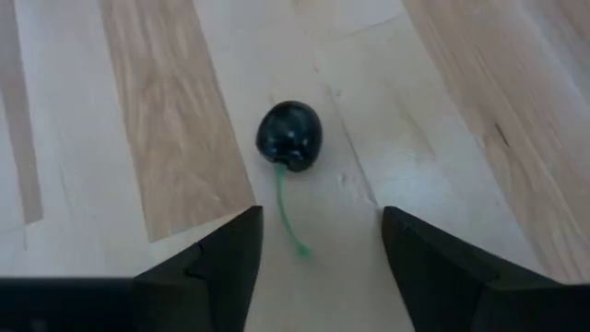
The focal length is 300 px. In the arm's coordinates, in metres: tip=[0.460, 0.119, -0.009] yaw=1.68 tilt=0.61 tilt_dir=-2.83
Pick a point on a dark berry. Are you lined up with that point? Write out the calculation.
Dark berry: pixel (290, 135)
Going straight down, the gripper lands at: (324, 218)
Error right in the image ~ -0.010 m
Error up in the image ~ 0.026 m
Image right, in the arm's axes = (cos(yaw), sin(yaw)) = (cos(1.68), sin(1.68)) = (-0.109, 0.994)
Image up, in the arm's axes = (-sin(yaw), cos(yaw)) = (-0.994, -0.109)
Move = error right * image right + error up * image up = -0.010 * (-0.109, 0.994) + 0.026 * (-0.994, -0.109) = (-0.025, -0.013) m
New position = tip + move = (0.460, 0.119) + (-0.025, -0.013) = (0.435, 0.106) m
Length of the move = sqrt((-0.025)**2 + (-0.013)**2) = 0.028 m
Lined up (within 0.02 m)? 0.028 >= 0.02, so no
